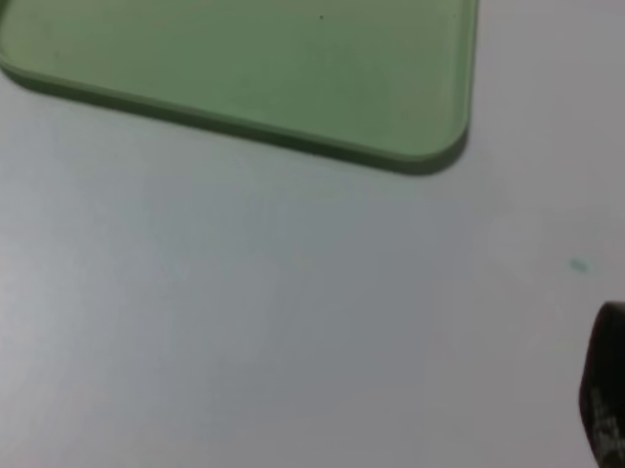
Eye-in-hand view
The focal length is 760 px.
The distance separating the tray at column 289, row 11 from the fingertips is 358 millimetres.
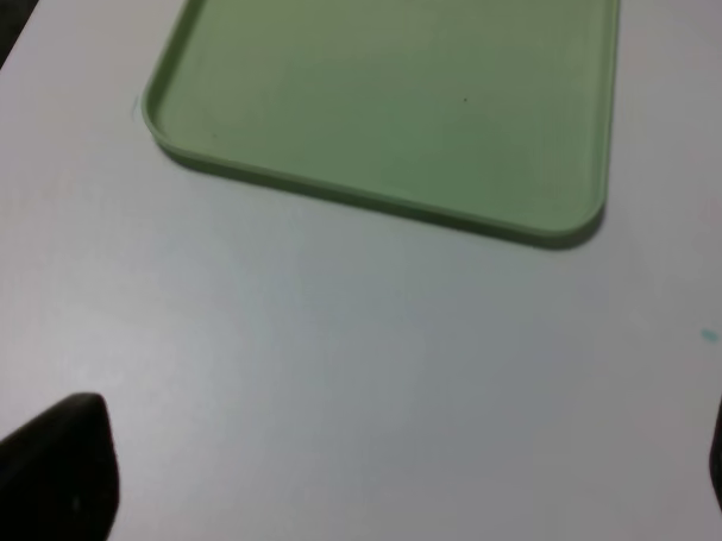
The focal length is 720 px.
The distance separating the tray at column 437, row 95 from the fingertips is 357 millimetres.
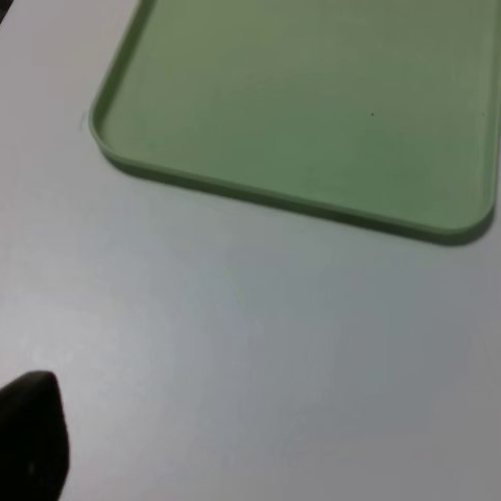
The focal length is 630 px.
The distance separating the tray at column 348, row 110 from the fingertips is 358 millimetres.
